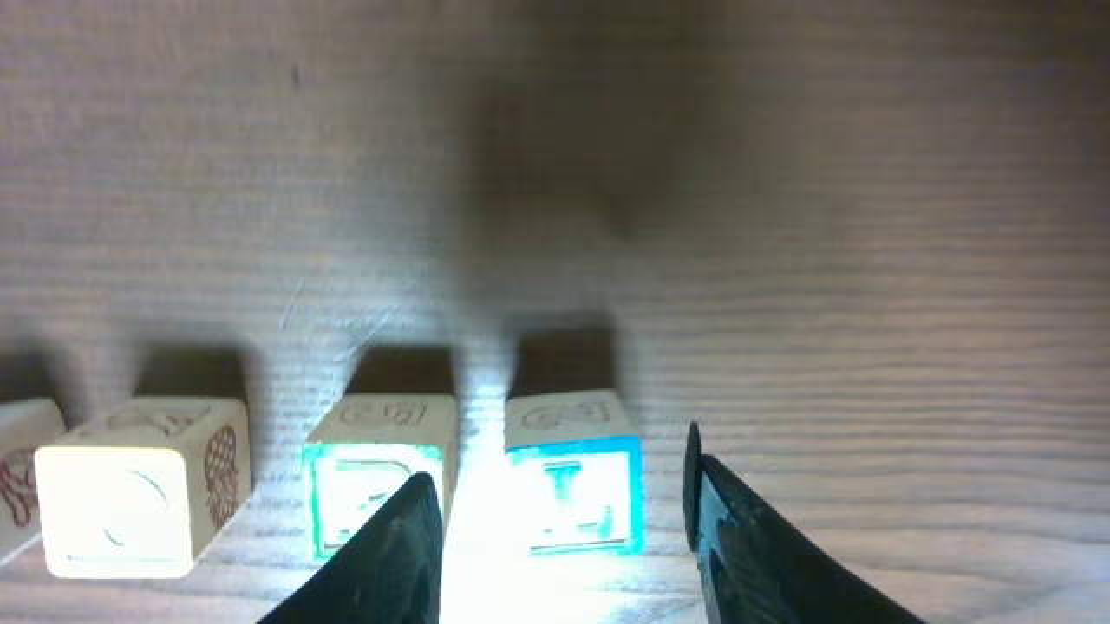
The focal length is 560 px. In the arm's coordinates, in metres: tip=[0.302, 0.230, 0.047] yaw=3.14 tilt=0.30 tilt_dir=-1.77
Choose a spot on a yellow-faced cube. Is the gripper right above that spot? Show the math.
Yellow-faced cube: pixel (32, 425)
Where the gripper would land: (542, 454)
Offset right in the picture ≈ -0.122 m
Offset up in the picture ≈ 0.002 m
Picture right, in the arm's axes = (cos(yaw), sin(yaw)) = (cos(3.14), sin(3.14)) = (-1.000, 0.002)
Picture up, in the arm's axes = (-sin(yaw), cos(yaw)) = (-0.002, -1.000)
Move = offset right × picture right + offset up × picture up = -0.122 × (-1.000, 0.002) + 0.002 × (-0.002, -1.000) = (0.122, -0.002) m
New position = tip + move = (0.302, 0.230) + (0.122, -0.002) = (0.424, 0.228) m
Distance to move = √(0.122² + (-0.002)²) = 0.122 m
Lined up (within 0.02 m)? 0.122 ≥ 0.02, so no
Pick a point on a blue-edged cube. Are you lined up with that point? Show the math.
Blue-edged cube: pixel (384, 439)
Where the gripper would land: (542, 454)
Offset right in the picture ≈ -0.035 m
Offset up in the picture ≈ 0.003 m
Picture right, in the arm's axes = (cos(yaw), sin(yaw)) = (cos(3.14), sin(3.14)) = (-1.000, 0.002)
Picture up, in the arm's axes = (-sin(yaw), cos(yaw)) = (-0.002, -1.000)
Move = offset right × picture right + offset up × picture up = -0.035 × (-1.000, 0.002) + 0.003 × (-0.002, -1.000) = (0.035, -0.003) m
New position = tip + move = (0.302, 0.230) + (0.035, -0.003) = (0.337, 0.227) m
Distance to move = √(0.035² + (-0.003)²) = 0.035 m
Lined up (within 0.02 m)? 0.035 ≥ 0.02, so no
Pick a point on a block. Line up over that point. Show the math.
Block: pixel (144, 474)
Where the gripper would land: (542, 454)
Offset right in the picture ≈ -0.084 m
Offset up in the picture ≈ -0.003 m
Picture right, in the arm's axes = (cos(yaw), sin(yaw)) = (cos(3.14), sin(3.14)) = (-1.000, 0.002)
Picture up, in the arm's axes = (-sin(yaw), cos(yaw)) = (-0.002, -1.000)
Move = offset right × picture right + offset up × picture up = -0.084 × (-1.000, 0.002) + (-0.003) × (-0.002, -1.000) = (0.084, 0.003) m
New position = tip + move = (0.302, 0.230) + (0.084, 0.003) = (0.386, 0.233) m
Distance to move = √(0.084² + 0.003²) = 0.084 m
Lined up before moving (within 0.02 m)? 0.084 ≥ 0.02, so no
